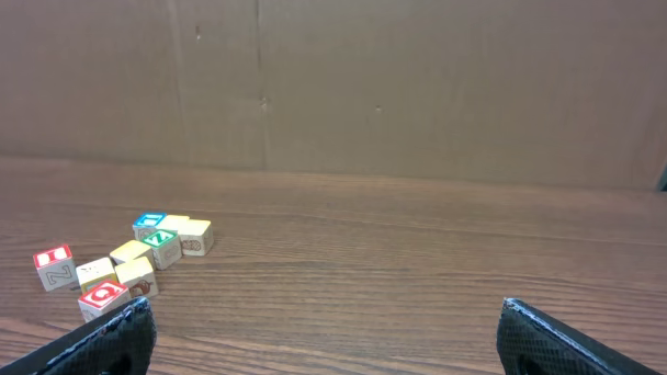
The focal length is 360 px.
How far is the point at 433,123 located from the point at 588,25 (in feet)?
0.811

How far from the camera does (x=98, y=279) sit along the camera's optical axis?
0.331 m

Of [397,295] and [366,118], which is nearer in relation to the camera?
[397,295]

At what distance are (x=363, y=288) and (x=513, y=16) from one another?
44.3cm

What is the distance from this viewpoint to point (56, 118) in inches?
25.61

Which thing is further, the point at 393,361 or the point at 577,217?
the point at 577,217

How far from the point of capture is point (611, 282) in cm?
39.5

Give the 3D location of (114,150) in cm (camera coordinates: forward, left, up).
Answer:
(66.5, 41.9, 7.0)

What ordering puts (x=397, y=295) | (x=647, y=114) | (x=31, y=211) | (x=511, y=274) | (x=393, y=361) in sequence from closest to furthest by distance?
(x=393, y=361) → (x=397, y=295) → (x=511, y=274) → (x=31, y=211) → (x=647, y=114)

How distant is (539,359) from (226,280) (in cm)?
34.6

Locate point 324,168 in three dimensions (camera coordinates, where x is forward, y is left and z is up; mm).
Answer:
(641, 17, 35)

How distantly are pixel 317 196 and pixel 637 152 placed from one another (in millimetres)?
525

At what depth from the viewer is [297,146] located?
0.628 meters

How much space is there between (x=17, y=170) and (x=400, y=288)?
2.322ft

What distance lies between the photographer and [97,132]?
0.653 m

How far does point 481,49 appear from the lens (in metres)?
0.538

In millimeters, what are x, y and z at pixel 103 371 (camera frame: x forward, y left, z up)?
(73, 49, -39)

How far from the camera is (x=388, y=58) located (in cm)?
55.4

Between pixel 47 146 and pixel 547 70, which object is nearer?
pixel 547 70

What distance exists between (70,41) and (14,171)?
258mm

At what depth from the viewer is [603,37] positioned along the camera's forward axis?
518 millimetres

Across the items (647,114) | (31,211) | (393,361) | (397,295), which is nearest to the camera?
(393,361)

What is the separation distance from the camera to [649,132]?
57.1cm
